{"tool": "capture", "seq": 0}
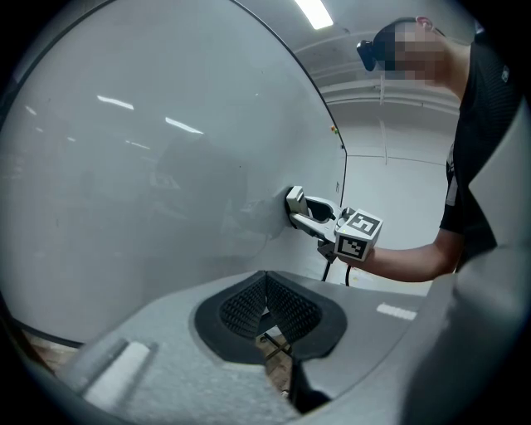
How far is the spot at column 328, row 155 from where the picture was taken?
51.5cm
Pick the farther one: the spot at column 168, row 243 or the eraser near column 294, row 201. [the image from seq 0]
the eraser near column 294, row 201
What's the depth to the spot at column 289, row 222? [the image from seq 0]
34.5cm
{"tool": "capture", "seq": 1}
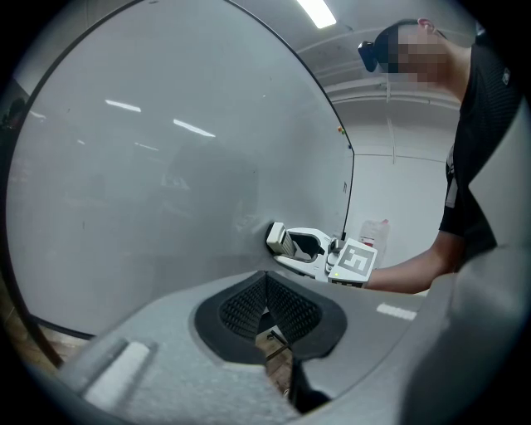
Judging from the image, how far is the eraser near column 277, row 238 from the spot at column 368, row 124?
209.8cm
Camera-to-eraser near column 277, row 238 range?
24.7cm
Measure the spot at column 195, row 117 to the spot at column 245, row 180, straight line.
13.5cm
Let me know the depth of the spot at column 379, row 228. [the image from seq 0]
18.7cm
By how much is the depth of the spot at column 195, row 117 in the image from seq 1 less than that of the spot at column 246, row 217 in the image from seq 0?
8.7cm
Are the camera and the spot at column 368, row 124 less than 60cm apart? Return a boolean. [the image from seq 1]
false
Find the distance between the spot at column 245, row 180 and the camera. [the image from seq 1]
22.6cm
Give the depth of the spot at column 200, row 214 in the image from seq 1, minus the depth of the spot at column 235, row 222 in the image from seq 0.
-4.0cm
